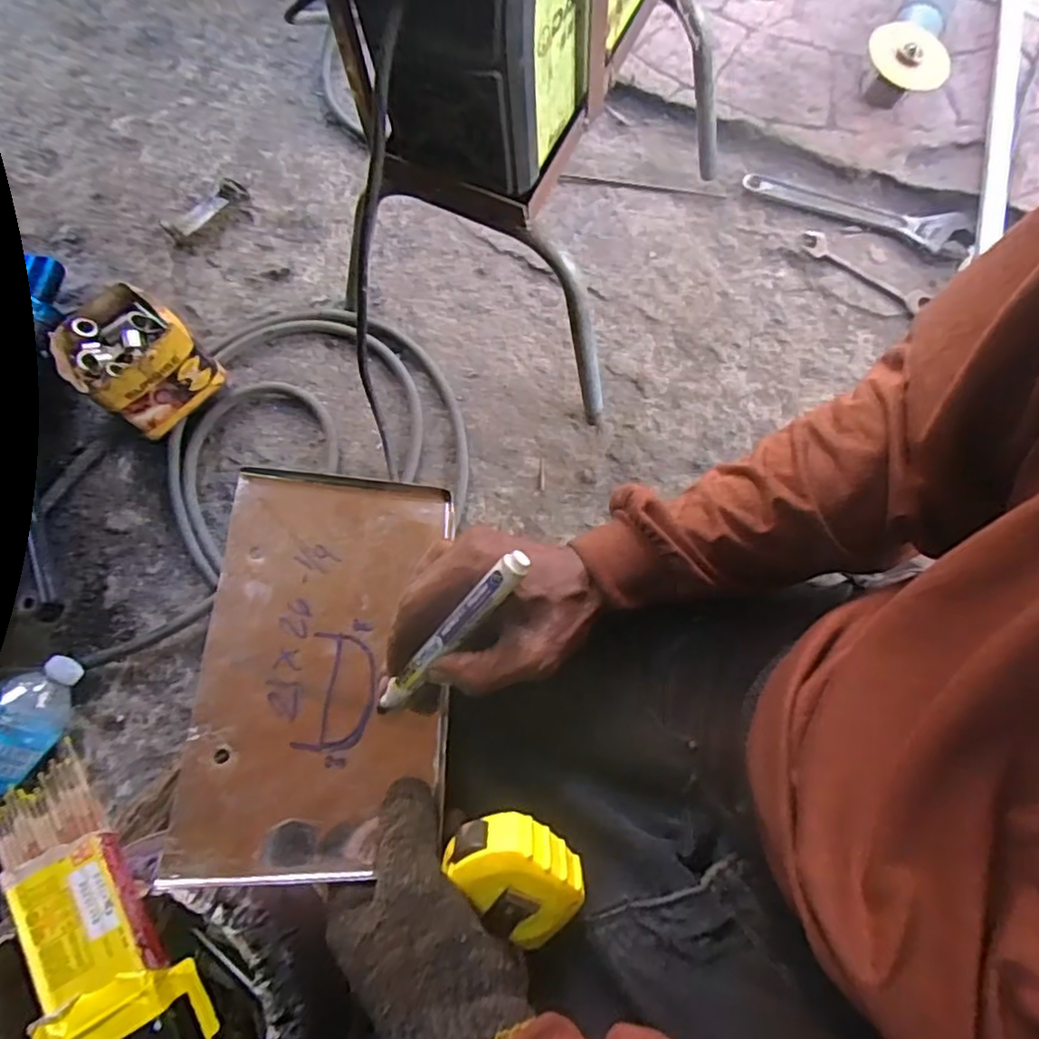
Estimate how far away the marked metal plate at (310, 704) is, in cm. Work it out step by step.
Edges: (370, 480), (288, 884)
True size across the line of sight ≈ 24.6 cm
Apparent size = √((370 − 288)² + (884 − 480)²) = 412 px
Focal length ≈ 640 px
Distance from the camera = focal length × true size ÷ apparent size = 640 × 24.6 ÷ 412 = 38.2 cm
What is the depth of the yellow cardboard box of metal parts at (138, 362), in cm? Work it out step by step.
Edges: (82, 304), (183, 420)
True size across the line of sight ≈ 16.6 cm
Apparent size = √((183 − 82)² + (420 − 304)²) = 154 px
Distance from the camera = focal length × true size ÷ apparent size = 640 × 16.6 ÷ 154 = 69.0 cm
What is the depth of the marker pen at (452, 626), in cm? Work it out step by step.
Edges: (526, 555), (378, 712)
True size across the line of sight ≈ 11.7 cm
Apparent size = √((526 − 378)² + (712 − 555)²) = 216 px
Distance from the camera = focal length × true size ÷ apparent size = 640 × 11.7 ÷ 216 = 34.7 cm
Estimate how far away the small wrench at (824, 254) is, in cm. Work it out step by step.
Edges: (802, 234), (922, 307)
True size across the line of sight ≈ 17.3 cm
Apparent size = √((922 − 802)² + (307 − 234)²) = 140 px
Distance from the camera = focal length × true size ÷ apparent size = 640 × 17.3 ÷ 140 = 79.1 cm
